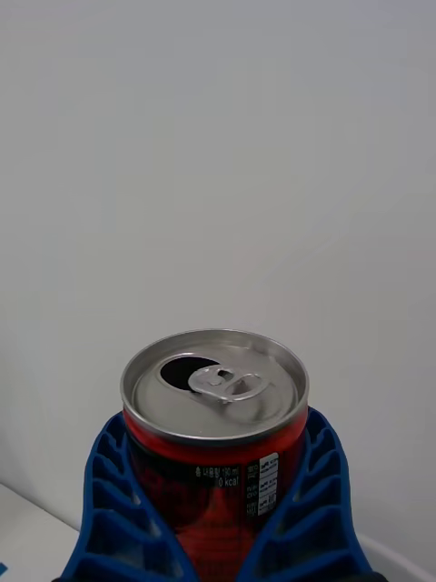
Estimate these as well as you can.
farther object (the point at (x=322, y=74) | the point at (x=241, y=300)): The point at (x=241, y=300).
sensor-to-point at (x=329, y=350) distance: 252 mm.
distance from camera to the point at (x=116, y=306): 363 mm.
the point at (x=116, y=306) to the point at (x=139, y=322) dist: 34 mm.
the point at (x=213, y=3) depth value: 248 mm.
